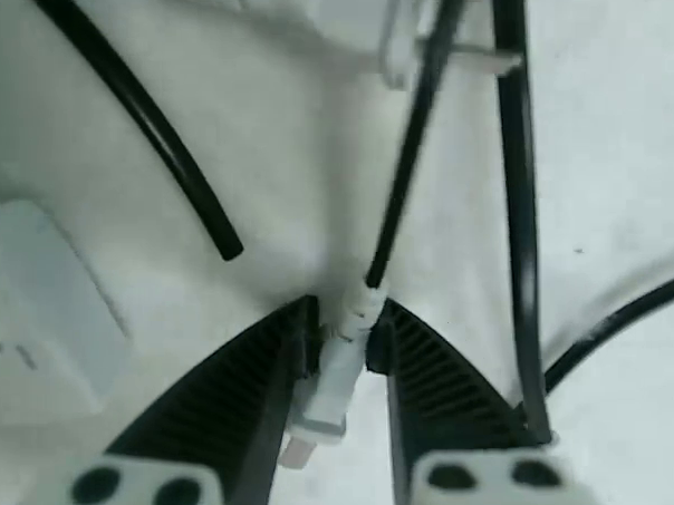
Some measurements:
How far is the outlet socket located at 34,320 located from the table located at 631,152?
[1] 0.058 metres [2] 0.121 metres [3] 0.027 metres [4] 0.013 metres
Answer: 2
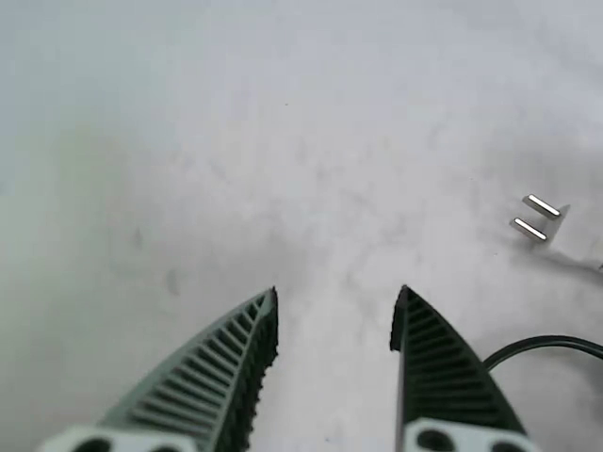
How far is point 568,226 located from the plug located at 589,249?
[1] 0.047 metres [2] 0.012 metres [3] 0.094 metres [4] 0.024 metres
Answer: 2
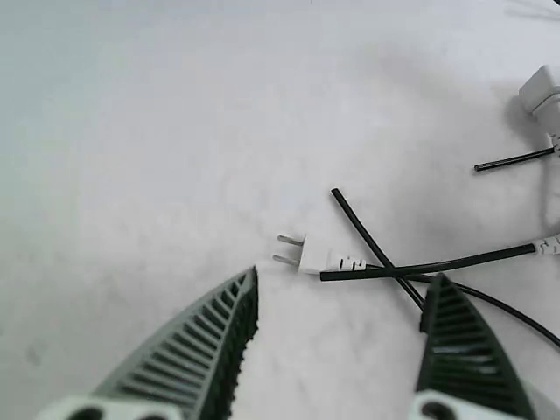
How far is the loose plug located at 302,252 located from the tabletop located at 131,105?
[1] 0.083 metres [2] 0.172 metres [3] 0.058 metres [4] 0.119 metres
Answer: 2
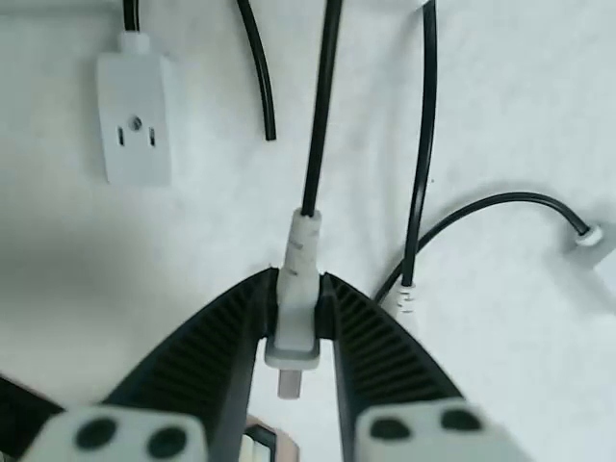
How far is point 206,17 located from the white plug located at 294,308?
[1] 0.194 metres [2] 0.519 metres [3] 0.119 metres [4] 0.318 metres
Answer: 3
